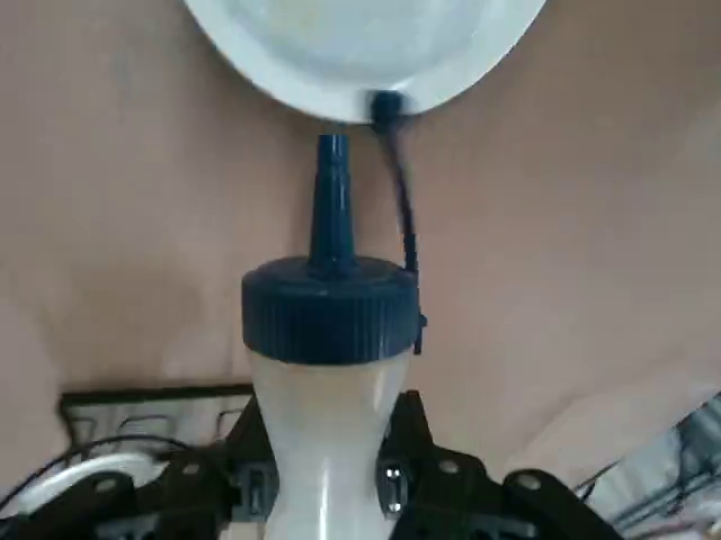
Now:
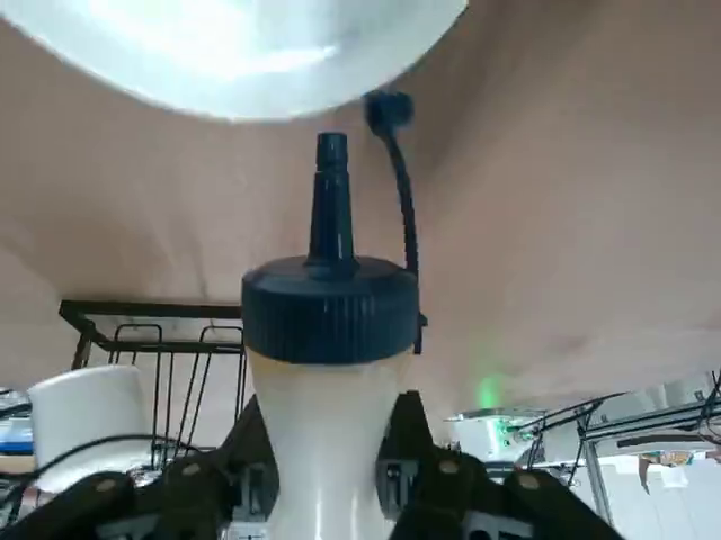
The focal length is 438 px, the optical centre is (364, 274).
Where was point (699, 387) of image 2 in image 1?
[663, 465]
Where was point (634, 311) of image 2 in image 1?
[615, 346]
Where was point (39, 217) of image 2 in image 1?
[91, 270]
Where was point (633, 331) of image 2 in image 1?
[615, 373]
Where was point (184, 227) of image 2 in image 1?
[235, 274]
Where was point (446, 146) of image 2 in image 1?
[479, 170]
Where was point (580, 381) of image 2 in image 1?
[572, 454]
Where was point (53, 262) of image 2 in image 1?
[77, 334]
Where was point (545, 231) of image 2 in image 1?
[547, 255]
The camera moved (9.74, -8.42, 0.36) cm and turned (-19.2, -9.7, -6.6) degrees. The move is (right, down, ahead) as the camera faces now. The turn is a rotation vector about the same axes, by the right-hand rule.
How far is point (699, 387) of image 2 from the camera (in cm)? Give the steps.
Same point in image 1: (663, 465)
Lens distortion: small
Corrected for the turn = (663, 465) rotated by (19.2, 9.7, 6.6) degrees = (730, 358)
Shift in x = 730 - 699 = 31 px
Pixels from centre = 730 - 364 = 366 px
Depth = (focal length * move right - pixels from centre * move ahead) / shift = (438 * 9.74 - 366 * 0.36) / 31 = (4266.12 - 131.76) / 31 = 4134.36 / 31 = 133.4 cm
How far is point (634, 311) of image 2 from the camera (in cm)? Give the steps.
Same point in image 1: (615, 346)
Lens distortion: small
Corrected for the turn = (615, 346) rotated by (19.2, 9.7, 6.6) degrees = (719, 234)
Shift in x = 719 - 634 = 85 px
Pixels from centre = 719 - 364 = 355 px
Depth = (focal length * move right - pixels from centre * move ahead) / shift = (438 * 9.74 - 355 * 0.36) / 85 = (4266.12 - 127.8) / 85 = 4138.32 / 85 = 48.7 cm
